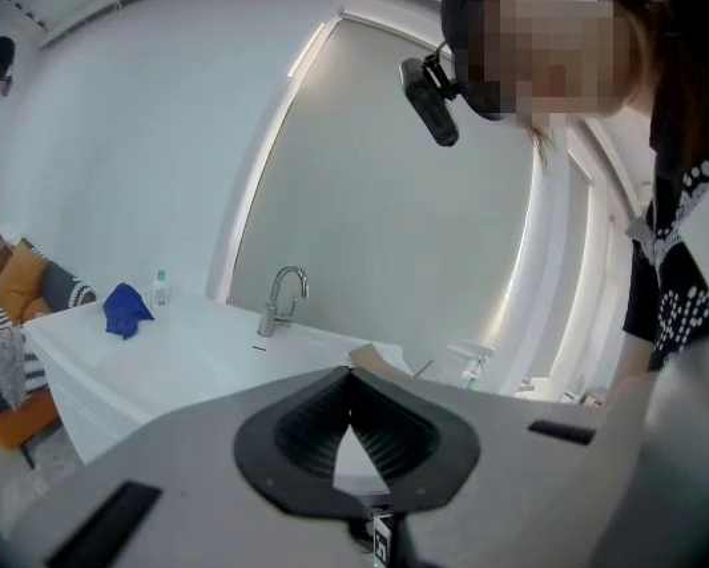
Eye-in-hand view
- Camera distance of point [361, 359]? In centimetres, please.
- approximately 65.0 cm
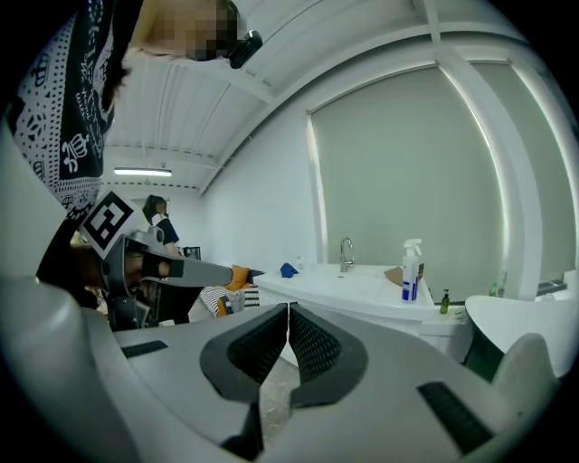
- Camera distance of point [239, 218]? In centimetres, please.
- approximately 211.2 cm
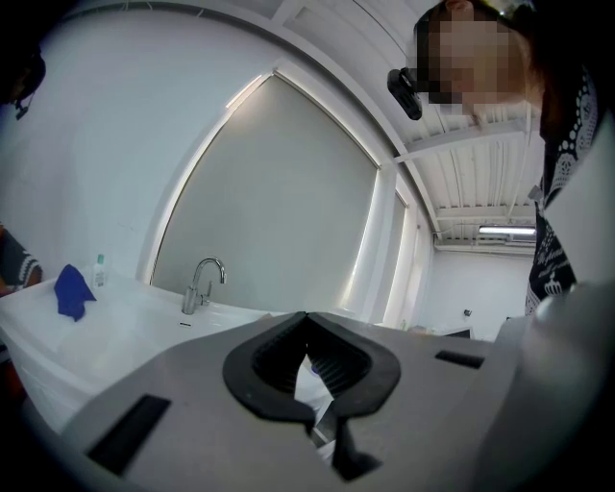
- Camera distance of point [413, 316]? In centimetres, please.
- approximately 238.8 cm
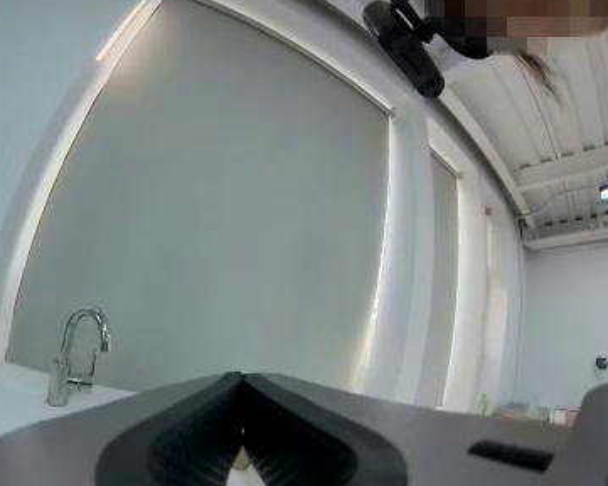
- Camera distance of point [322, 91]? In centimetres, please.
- approximately 137.2 cm
